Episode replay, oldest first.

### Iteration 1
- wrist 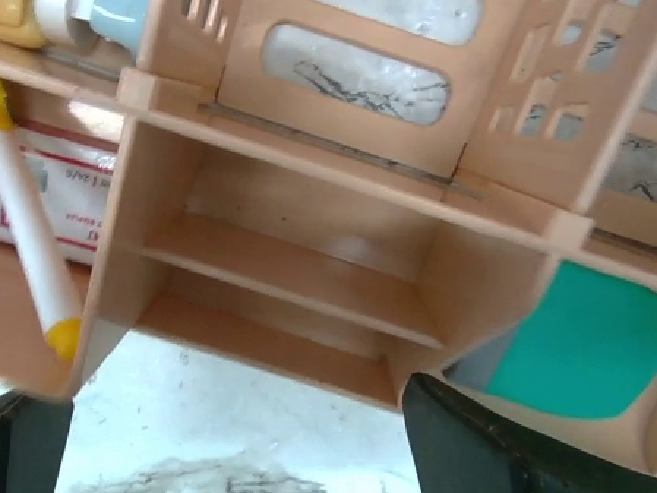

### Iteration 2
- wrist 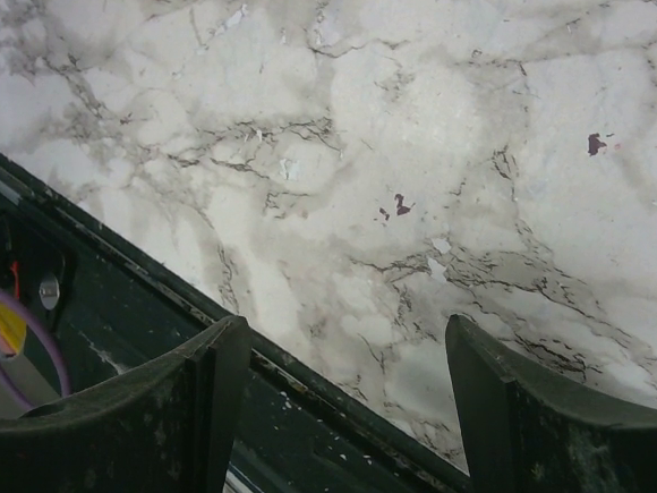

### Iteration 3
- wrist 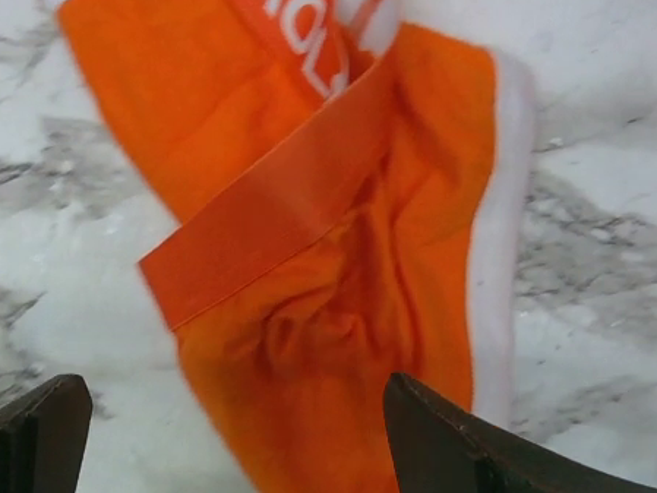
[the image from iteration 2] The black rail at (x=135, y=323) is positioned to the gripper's left.
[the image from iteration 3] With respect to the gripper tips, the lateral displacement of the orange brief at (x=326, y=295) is 1.1 inches to the right.
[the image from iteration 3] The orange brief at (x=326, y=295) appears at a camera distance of 7.3 inches.
